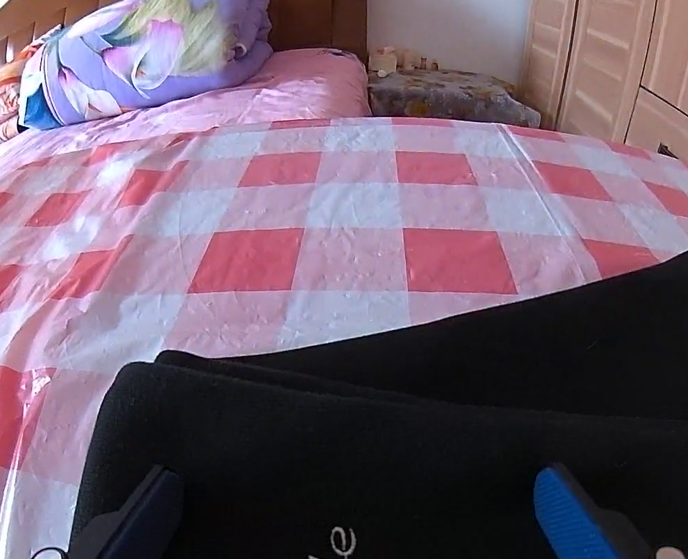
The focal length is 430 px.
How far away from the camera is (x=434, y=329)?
15.0 cm

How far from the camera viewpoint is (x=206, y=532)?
3.73 inches

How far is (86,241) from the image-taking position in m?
0.274

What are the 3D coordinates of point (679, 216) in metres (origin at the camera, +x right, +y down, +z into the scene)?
(0.273, -0.066, 0.272)

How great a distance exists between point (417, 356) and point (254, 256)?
123 millimetres

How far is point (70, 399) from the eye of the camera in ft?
0.539

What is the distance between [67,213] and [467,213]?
320 millimetres

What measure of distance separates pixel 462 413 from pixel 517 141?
0.316 m

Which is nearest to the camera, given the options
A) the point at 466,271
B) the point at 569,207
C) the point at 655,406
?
the point at 655,406

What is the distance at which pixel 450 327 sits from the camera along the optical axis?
151mm

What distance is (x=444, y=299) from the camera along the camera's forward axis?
201 mm

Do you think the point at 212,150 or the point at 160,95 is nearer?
the point at 212,150

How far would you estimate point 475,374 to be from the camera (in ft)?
0.454

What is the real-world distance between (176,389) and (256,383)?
0.026 m

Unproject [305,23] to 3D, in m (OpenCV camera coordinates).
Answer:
(-0.135, -0.879, 1.269)

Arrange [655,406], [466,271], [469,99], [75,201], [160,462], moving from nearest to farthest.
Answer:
1. [160,462]
2. [655,406]
3. [466,271]
4. [75,201]
5. [469,99]

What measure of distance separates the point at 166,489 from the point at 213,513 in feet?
0.050

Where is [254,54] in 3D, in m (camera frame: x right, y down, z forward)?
(-0.242, -0.617, 1.029)

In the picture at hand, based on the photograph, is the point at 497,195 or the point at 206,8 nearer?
the point at 497,195

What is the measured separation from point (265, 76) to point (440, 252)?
0.974m

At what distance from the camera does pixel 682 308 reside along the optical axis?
0.511 feet

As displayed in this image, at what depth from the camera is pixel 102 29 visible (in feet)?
2.688

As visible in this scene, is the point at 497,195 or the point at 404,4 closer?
the point at 497,195
